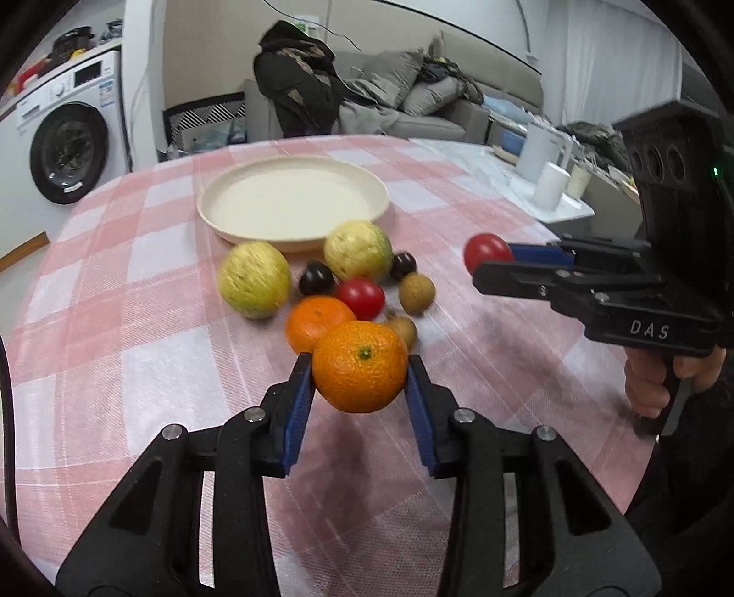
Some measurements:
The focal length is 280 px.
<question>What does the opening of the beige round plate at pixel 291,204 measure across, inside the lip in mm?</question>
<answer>190 millimetres</answer>
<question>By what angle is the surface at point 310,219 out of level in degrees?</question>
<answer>1°</answer>
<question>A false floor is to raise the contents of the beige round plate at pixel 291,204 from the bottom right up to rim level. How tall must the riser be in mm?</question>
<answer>24 millimetres</answer>
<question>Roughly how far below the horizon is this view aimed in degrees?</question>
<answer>46°</answer>
